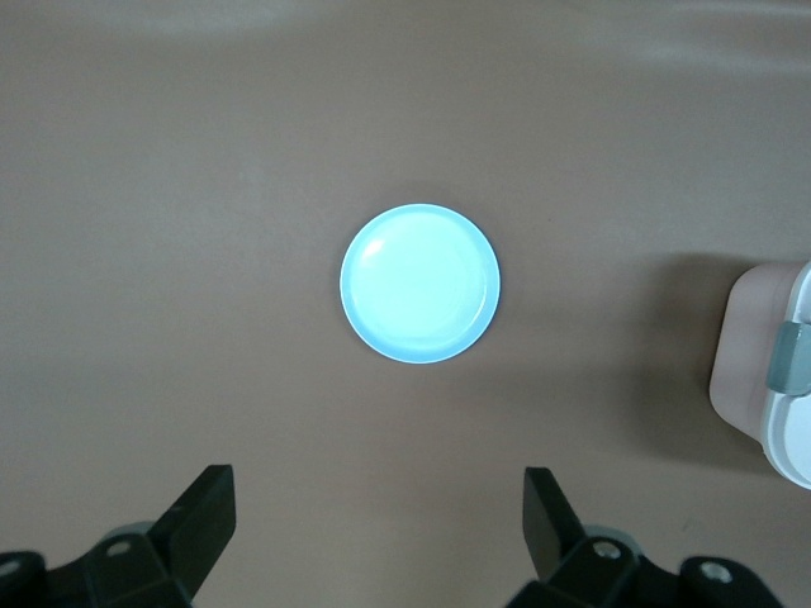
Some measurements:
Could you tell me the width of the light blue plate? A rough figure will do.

0.19 meters

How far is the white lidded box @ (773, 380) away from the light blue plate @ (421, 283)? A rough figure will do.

0.36 meters

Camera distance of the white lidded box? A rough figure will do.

0.44 meters

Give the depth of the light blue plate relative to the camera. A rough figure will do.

0.59 meters

